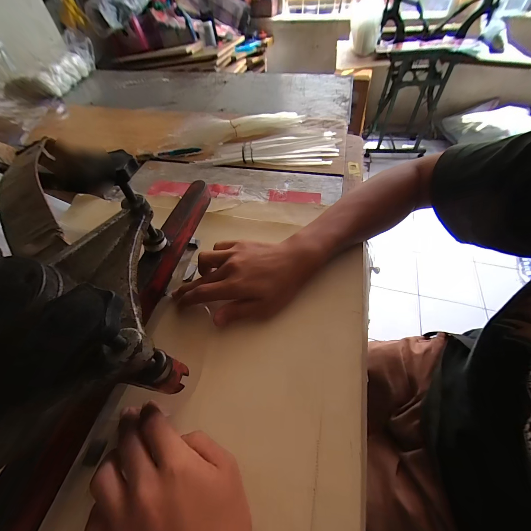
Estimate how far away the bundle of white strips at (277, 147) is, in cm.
48.6
